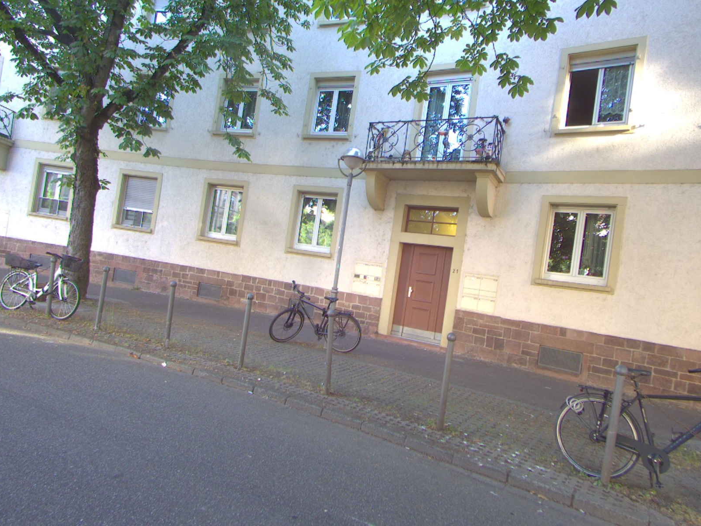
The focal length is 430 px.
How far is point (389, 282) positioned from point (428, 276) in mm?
944

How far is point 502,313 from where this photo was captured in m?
9.13

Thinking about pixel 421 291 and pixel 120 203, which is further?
pixel 120 203

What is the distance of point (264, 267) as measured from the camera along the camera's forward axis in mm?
12043

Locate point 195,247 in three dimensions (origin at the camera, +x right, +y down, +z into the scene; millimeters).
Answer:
(-4563, -437, 12872)

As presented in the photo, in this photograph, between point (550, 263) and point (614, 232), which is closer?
point (614, 232)

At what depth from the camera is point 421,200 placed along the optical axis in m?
10.3

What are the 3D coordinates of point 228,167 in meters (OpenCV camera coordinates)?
(-3.54, -2.65, 12.72)

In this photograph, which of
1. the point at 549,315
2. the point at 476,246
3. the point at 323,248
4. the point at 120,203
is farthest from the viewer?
the point at 120,203

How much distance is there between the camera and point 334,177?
37.4 feet

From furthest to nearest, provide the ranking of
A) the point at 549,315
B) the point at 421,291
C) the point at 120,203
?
1. the point at 120,203
2. the point at 421,291
3. the point at 549,315

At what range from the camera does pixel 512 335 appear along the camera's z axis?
8894 millimetres

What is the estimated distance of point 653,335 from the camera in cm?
761

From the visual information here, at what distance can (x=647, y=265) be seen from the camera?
25.6 feet

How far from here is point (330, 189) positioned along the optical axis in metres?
11.4

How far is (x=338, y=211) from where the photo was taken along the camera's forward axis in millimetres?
11246

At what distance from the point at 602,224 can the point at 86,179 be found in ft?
36.1

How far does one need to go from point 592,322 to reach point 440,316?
3174mm

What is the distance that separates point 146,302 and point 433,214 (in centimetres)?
815

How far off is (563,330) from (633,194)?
9.16 ft

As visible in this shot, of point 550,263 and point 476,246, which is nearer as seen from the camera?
point 550,263

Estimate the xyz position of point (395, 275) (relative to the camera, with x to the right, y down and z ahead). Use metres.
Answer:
(1.11, 0.29, 10.50)

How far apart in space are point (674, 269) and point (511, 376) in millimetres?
3394
